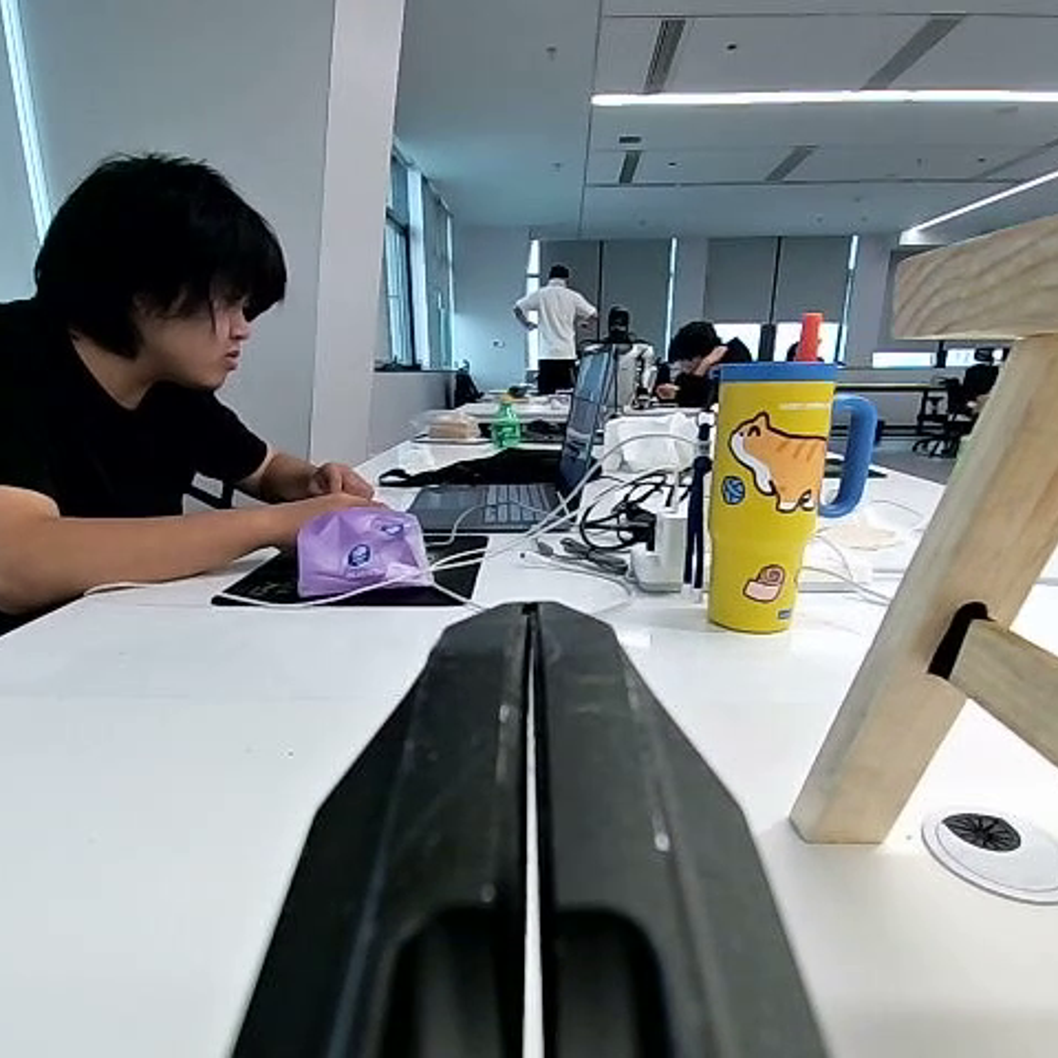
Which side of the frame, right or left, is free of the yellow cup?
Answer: left
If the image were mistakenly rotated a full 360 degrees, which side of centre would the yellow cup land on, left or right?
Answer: right
